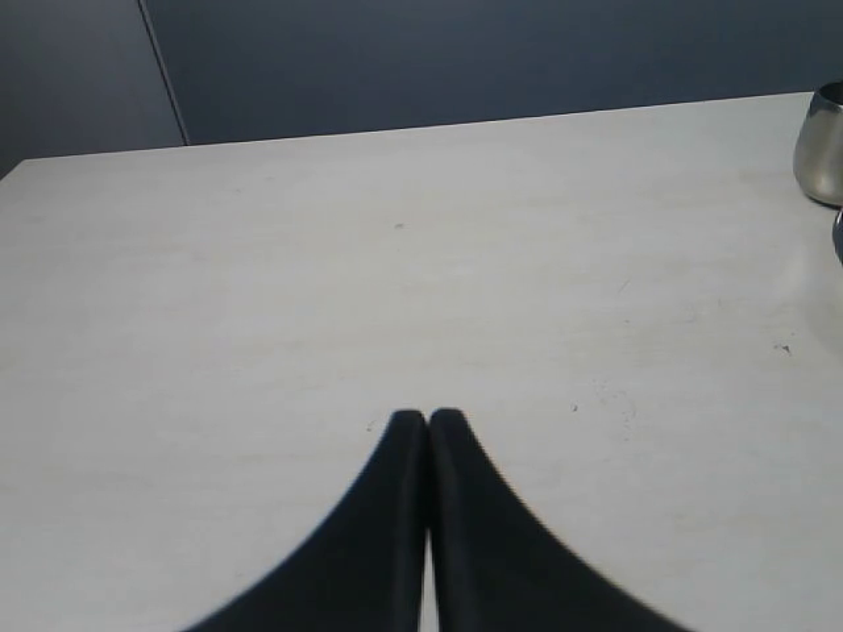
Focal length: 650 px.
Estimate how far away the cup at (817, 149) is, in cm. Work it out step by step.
Actual size ~ 8.5 cm
Endpoints: (817, 90), (817, 202)
Size in the image = 202 - 90 = 112 px
Depth = focal length * actual size / size in the image = 650 * 8.5 / 112 = 49.3 cm
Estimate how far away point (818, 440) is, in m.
0.33
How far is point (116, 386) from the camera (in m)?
0.40
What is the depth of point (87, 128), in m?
0.93
